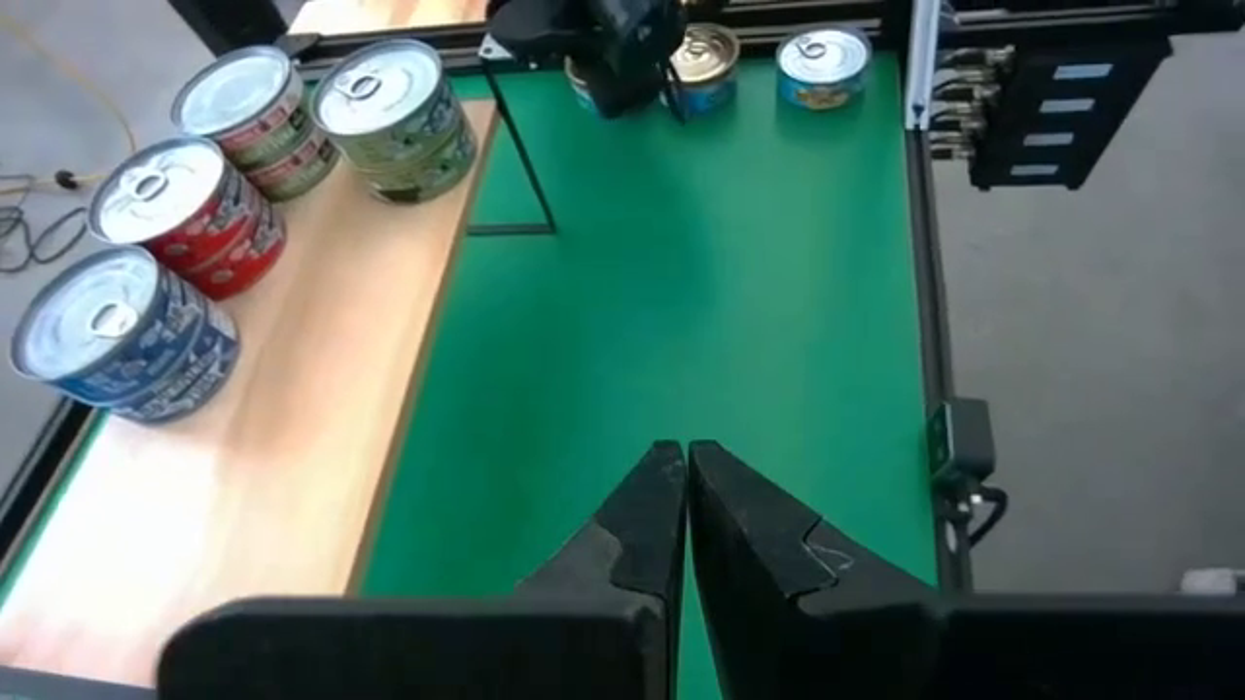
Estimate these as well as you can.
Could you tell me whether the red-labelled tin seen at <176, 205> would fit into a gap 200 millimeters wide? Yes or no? yes
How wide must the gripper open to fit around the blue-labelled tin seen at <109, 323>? 84 millimeters
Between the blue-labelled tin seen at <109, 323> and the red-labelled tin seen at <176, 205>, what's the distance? 86 millimeters
